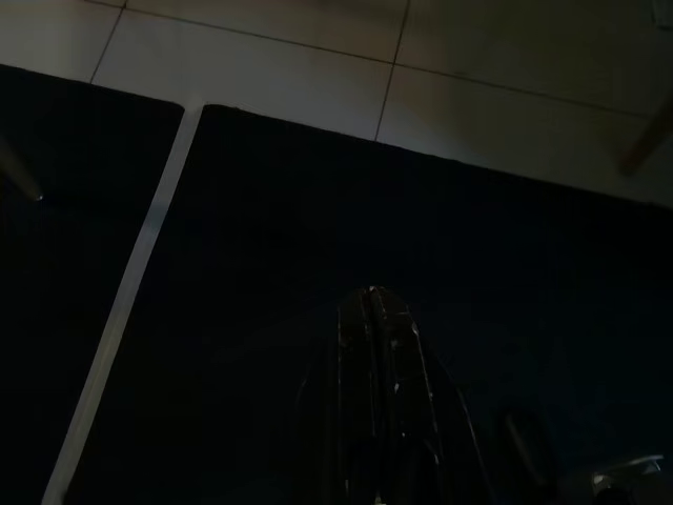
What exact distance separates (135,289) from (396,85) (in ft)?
2.075

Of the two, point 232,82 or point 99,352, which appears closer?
point 99,352

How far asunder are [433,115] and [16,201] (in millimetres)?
811

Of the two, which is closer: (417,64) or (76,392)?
(76,392)

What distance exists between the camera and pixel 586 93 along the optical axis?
865 mm

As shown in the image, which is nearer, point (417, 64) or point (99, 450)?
point (99, 450)

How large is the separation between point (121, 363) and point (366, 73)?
709 mm

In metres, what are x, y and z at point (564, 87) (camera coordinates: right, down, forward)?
(0.460, -0.337, 0.867)

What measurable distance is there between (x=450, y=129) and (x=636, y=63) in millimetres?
431

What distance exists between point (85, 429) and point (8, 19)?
85.5 cm

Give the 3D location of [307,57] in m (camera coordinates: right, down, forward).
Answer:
(-0.068, -0.399, 0.865)

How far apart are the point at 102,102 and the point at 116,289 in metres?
0.388

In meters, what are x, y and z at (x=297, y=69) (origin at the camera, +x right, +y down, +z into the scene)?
(-0.089, -0.369, 0.857)

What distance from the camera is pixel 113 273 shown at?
73.4cm

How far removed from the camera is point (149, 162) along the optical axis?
796 millimetres

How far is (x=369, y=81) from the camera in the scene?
33.72 inches

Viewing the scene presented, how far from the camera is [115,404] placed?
0.675 meters

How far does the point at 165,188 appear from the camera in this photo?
0.781 meters

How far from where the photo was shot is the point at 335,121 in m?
0.830

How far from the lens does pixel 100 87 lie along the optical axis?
0.841m

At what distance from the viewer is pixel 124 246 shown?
74.7 centimetres
